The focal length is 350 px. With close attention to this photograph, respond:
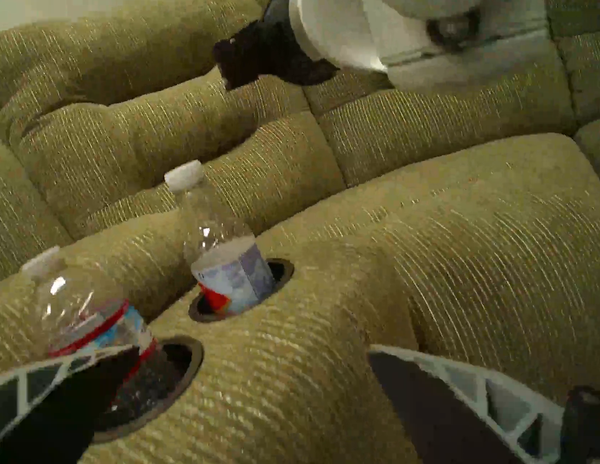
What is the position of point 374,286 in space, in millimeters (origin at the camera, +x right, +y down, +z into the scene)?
(65, 46, 301)

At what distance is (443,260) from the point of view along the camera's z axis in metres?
0.407

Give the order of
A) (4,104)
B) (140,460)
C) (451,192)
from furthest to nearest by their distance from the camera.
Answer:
(4,104)
(451,192)
(140,460)

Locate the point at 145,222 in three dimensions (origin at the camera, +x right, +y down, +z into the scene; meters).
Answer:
(-0.182, -0.014, 0.399)

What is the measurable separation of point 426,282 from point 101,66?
0.745m

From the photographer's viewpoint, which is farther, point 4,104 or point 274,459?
point 4,104

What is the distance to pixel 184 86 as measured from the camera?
0.772 m

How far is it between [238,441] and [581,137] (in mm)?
914

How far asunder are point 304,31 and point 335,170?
0.707 m

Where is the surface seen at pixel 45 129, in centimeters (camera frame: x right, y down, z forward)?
(-49.4, -21.0, 60.7)

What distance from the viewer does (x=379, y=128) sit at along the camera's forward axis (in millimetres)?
867

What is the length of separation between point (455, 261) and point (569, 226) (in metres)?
0.155

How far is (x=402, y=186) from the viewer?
0.631 meters

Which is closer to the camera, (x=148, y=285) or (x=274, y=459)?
(x=274, y=459)

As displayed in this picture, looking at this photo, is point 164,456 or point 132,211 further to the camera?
point 132,211

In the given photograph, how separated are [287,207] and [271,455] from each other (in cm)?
65.5

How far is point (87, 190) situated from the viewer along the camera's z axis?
0.623 metres

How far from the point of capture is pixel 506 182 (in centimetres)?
50.0

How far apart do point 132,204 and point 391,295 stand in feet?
1.786

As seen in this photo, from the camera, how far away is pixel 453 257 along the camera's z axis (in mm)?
406

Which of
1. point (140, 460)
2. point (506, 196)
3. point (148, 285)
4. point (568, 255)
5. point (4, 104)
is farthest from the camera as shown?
point (4, 104)

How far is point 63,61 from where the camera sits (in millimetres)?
626

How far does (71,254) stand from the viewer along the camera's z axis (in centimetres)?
33.9
